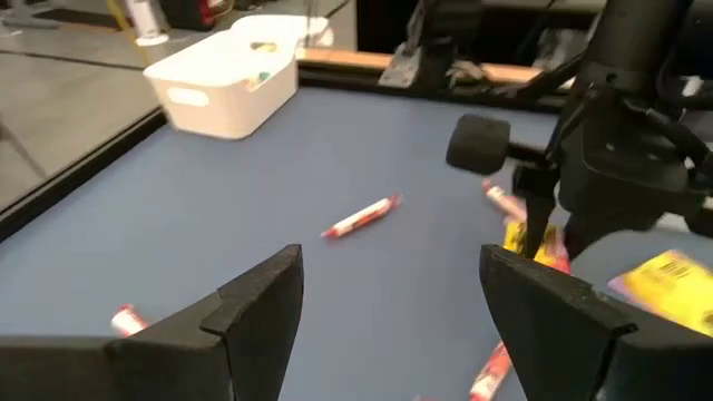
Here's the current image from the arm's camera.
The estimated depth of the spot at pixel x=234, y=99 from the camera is 45 cm.
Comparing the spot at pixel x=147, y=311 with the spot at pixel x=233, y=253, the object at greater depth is the spot at pixel x=233, y=253.
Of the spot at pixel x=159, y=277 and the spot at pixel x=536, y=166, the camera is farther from the spot at pixel x=159, y=277.
